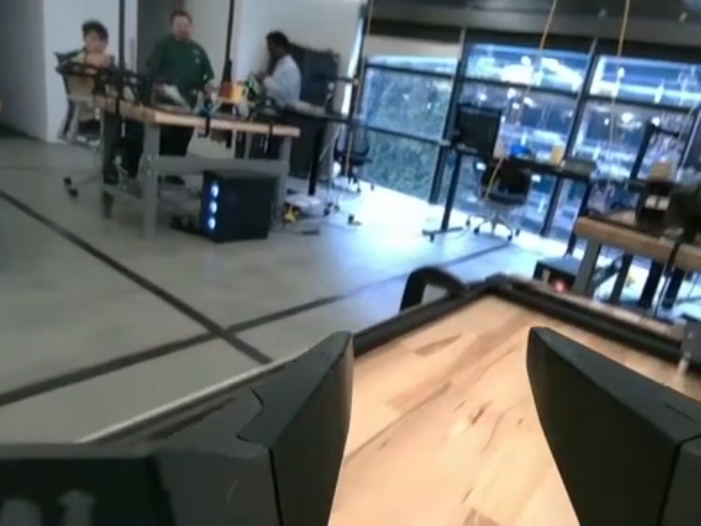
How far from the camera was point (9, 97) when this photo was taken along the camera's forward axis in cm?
495.1

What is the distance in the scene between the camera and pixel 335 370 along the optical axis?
86mm

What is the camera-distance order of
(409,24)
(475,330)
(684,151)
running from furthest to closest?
(409,24), (684,151), (475,330)

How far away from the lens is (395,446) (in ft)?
1.31

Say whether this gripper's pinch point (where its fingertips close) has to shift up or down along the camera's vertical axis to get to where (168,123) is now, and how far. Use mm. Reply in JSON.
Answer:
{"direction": "up", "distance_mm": 938}

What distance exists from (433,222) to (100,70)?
3280 millimetres

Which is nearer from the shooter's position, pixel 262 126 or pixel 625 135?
pixel 262 126

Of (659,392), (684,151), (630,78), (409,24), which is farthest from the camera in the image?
(409,24)

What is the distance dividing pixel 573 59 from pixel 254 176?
325.3 centimetres

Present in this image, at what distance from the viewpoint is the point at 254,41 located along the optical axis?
471.7 cm

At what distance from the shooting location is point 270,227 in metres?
4.00

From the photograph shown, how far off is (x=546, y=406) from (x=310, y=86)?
473.1 cm

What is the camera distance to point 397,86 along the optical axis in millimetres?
5378

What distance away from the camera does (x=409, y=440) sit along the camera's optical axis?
1.350 feet

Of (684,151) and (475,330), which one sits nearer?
(475,330)

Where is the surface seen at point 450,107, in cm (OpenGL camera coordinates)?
(109.2, 168.6, -506.5)

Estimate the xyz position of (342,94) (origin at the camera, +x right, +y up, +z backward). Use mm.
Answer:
(-69, 1682, -4762)

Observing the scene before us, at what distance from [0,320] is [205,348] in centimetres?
85.4

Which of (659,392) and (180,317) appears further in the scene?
(180,317)

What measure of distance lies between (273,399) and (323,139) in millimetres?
4868

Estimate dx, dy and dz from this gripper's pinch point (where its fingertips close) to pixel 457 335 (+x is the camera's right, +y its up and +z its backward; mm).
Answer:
(128, -79, -530)

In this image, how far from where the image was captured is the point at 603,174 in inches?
140.79

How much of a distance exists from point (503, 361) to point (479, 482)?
23.2cm

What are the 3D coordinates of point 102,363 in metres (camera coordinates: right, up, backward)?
(-0.971, -0.396, -1.951)

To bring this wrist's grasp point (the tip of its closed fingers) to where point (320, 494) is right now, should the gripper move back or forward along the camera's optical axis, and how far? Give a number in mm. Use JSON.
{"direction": "back", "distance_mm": 28}

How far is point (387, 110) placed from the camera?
5.50 m

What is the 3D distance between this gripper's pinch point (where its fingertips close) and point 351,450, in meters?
0.31
